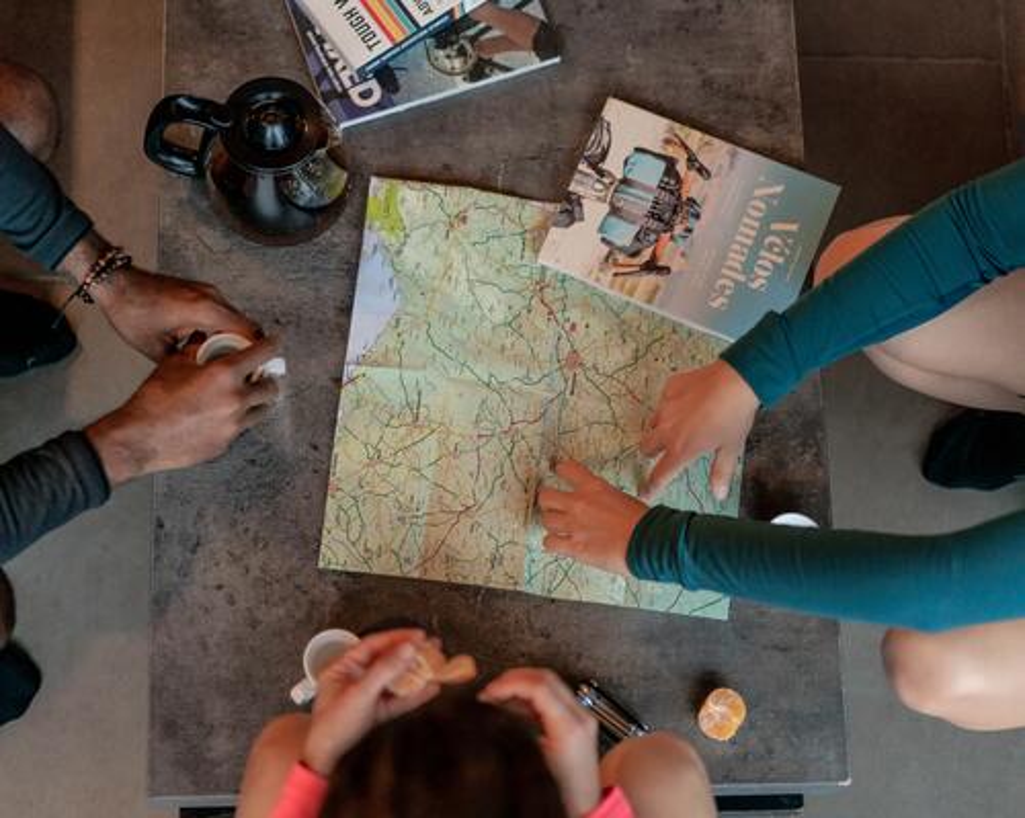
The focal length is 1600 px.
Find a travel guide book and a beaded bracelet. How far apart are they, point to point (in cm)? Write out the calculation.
Travel guide book: at (687, 222), depth ≈ 158.2 cm
Beaded bracelet: at (97, 277), depth ≈ 153.5 cm
Offset across the image ≈ 57.4 cm
Depth offset = 158.2 − 153.5 = 4.7 cm
Total distance = √(offset across the image² + depth offset²) = √(57.4² + 4.7²) = 57.6 cm
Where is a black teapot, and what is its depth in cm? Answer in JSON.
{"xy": [257, 158], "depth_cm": 144.4}
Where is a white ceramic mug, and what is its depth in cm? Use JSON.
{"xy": [236, 345], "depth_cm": 149.3}
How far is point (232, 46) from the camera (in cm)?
157.8
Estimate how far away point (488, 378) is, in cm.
154.2
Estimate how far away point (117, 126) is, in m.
2.067
